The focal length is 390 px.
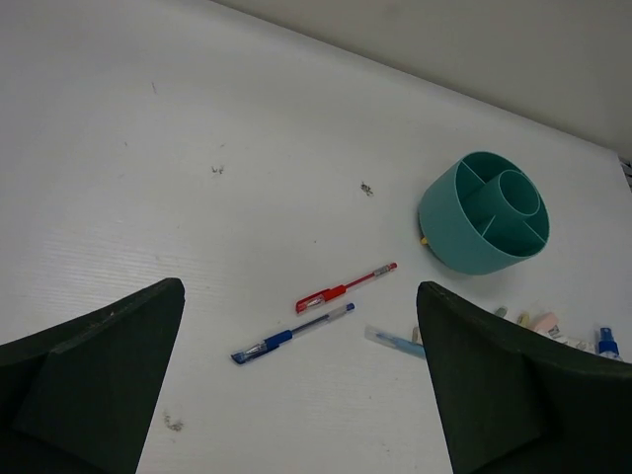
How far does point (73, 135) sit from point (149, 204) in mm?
111

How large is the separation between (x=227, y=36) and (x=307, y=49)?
4.87 inches

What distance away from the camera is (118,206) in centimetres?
39.9

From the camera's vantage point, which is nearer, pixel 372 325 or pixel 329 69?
pixel 372 325

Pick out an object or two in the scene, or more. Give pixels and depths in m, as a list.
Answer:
- red pen [341,289]: 0.444 m
- blue pen [292,334]: 0.406 m

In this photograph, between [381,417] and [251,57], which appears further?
[251,57]

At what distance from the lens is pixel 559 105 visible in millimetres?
716

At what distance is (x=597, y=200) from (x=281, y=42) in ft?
2.107

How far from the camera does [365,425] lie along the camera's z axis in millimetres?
400

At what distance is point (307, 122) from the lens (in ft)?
1.762

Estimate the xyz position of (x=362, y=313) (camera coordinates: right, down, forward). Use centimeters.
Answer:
(5.9, 8.2, 45.0)

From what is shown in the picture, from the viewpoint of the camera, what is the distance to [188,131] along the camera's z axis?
0.463m

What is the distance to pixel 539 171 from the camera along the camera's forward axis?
0.690 metres

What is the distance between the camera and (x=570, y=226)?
2.161ft

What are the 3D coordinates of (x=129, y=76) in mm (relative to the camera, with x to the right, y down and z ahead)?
(-221, -202, 464)

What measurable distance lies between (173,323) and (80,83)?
42.3 cm

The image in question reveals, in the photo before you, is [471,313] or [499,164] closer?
[471,313]

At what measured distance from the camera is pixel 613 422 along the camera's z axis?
0.177 feet
